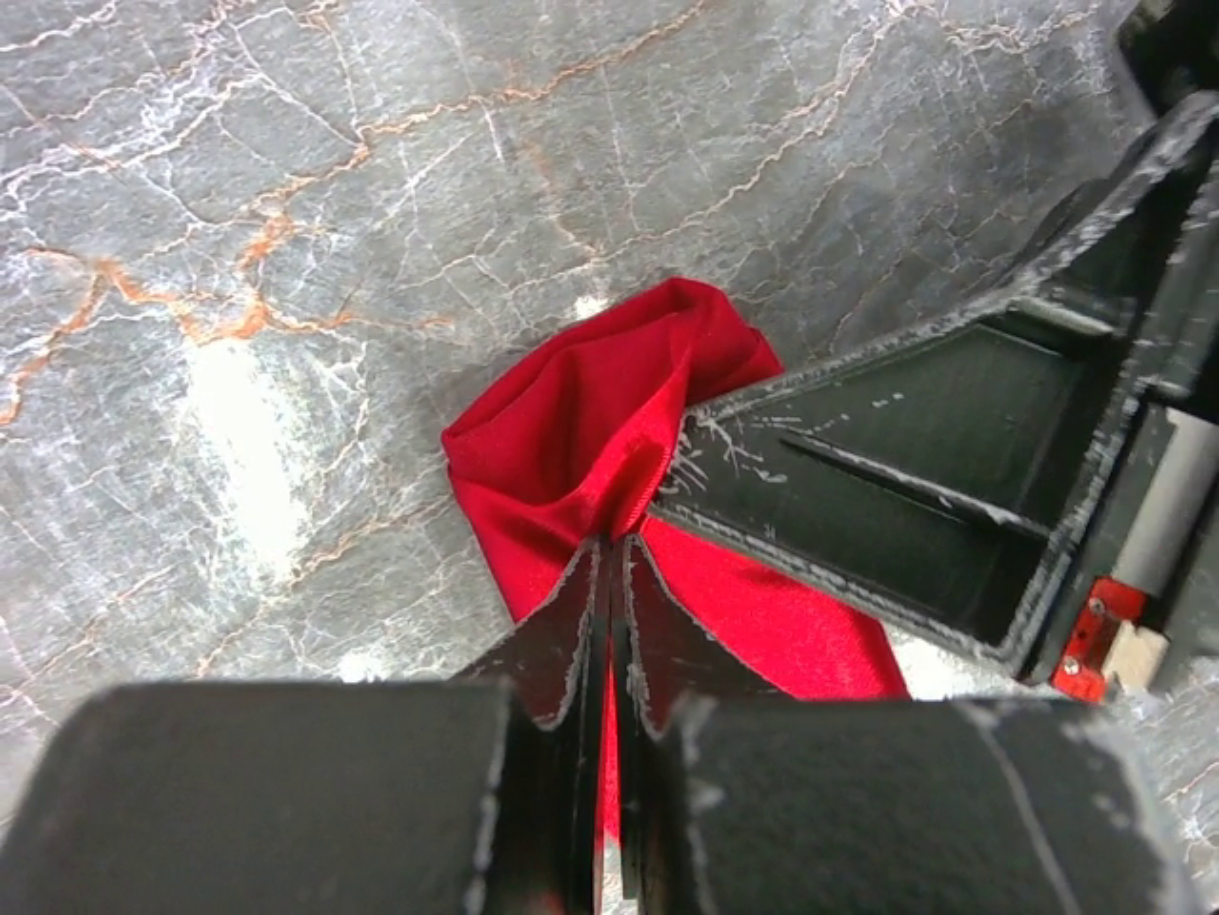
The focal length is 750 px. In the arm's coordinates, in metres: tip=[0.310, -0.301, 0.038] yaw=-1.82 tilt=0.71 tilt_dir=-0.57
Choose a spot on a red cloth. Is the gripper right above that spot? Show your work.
Red cloth: at (560, 456)
Spot straight below the gripper: (582, 516)
Error right in the image: about -0.007 m
Error up in the image: about 0.017 m
Image right, in the arm's axes = (cos(yaw), sin(yaw)) = (cos(-1.82), sin(-1.82)) = (-0.247, -0.969)
Image up, in the arm's axes = (-sin(yaw), cos(yaw)) = (0.969, -0.247)
Move = error right * image right + error up * image up = -0.007 * (-0.247, -0.969) + 0.017 * (0.969, -0.247) = (0.018, 0.003) m
New position = tip + move = (0.310, -0.301) + (0.018, 0.003) = (0.328, -0.298) m
Distance to move = sqrt(0.018^2 + 0.003^2) = 0.018 m
Lined up (within 0.02 m)? 0.018 < 0.02, so yes
